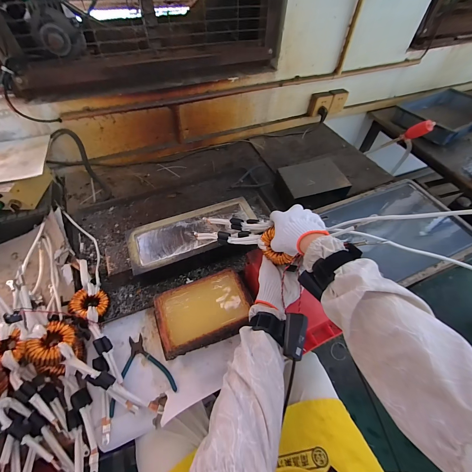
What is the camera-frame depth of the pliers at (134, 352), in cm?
50.6
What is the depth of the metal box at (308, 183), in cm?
82.5
